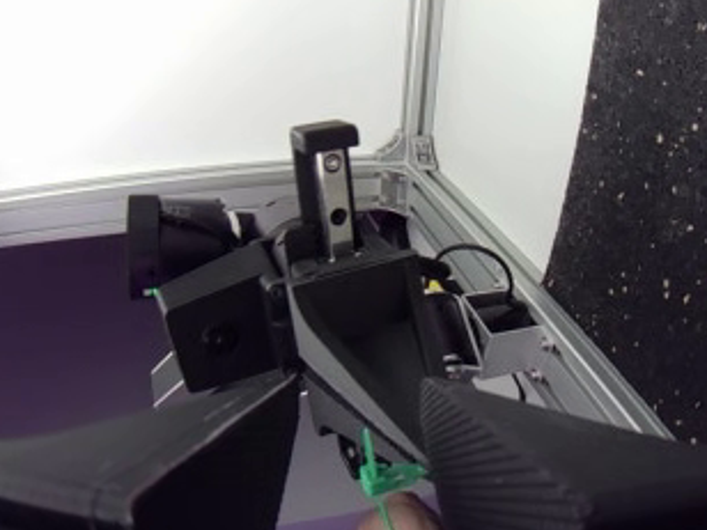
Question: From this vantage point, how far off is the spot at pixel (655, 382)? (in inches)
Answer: About 13.8 in.

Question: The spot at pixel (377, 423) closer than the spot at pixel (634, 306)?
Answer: Yes.

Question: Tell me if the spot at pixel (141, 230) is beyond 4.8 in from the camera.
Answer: Yes.

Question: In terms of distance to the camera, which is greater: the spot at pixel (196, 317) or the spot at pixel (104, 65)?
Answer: The spot at pixel (104, 65).

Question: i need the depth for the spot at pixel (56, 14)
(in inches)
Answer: About 22.7 in.

